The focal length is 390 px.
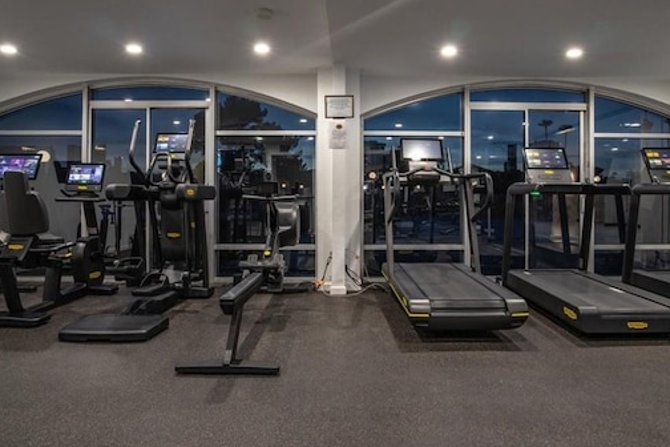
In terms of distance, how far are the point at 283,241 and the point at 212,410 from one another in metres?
2.65

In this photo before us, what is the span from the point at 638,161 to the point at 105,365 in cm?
706

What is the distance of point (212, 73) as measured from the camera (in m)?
5.40

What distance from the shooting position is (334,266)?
495 cm

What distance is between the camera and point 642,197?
5.59 metres

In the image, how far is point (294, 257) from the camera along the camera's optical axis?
571 cm

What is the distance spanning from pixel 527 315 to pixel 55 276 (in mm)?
4728

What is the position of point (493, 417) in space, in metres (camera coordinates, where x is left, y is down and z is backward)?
(-0.86, 1.04, -2.05)

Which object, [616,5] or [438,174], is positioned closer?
[616,5]

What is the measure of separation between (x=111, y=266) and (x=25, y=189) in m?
1.64

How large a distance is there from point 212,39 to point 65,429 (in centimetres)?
367

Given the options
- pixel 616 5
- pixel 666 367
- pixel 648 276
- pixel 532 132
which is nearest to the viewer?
pixel 666 367

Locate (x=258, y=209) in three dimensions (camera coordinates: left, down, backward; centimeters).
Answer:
(109, -21, -577)

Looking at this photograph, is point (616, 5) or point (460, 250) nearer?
point (616, 5)

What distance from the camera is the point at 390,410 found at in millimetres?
2158

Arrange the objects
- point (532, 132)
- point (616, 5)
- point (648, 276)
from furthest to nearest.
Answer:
point (532, 132) > point (648, 276) > point (616, 5)

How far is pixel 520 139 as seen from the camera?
5.53 m

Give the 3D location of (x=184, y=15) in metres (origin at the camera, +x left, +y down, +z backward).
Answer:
(1.38, -1.93, -3.71)

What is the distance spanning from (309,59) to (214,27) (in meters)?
1.19

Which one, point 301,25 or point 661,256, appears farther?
point 661,256

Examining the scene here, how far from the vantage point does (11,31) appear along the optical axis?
417 cm

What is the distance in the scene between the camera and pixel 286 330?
11.8 ft

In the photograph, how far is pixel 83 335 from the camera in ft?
11.0
